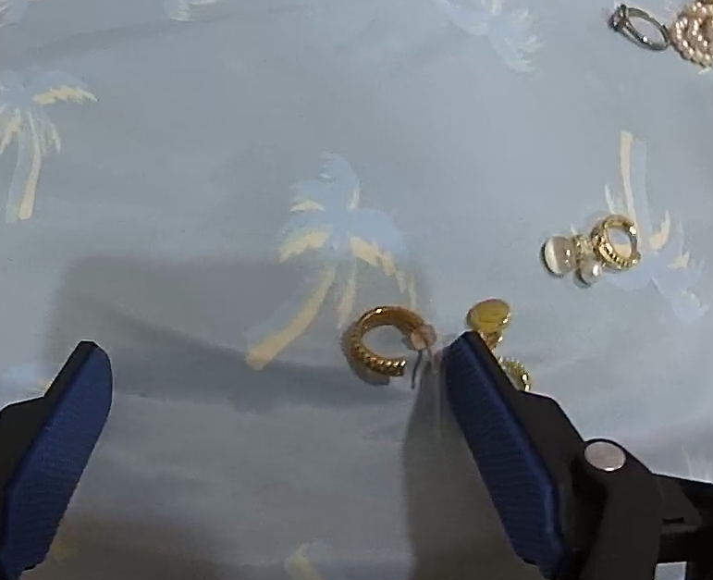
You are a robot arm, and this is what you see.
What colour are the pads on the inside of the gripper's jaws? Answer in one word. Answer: Blue
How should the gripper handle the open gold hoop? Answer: Grip it gently by the band
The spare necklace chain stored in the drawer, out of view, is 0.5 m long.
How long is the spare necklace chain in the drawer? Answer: The spare necklace chain is 0.5 m long.
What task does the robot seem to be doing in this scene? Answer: It seems to be picking up or sorting pieces of jewelry laid out on a cloth.
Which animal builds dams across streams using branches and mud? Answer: The beaver builds dams from branches and mud.
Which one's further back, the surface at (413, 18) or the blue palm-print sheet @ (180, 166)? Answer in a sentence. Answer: Between the surface at (413, 18) and the blue palm-print sheet @ (180, 166), the object deeper in the scene is the surface at (413, 18).
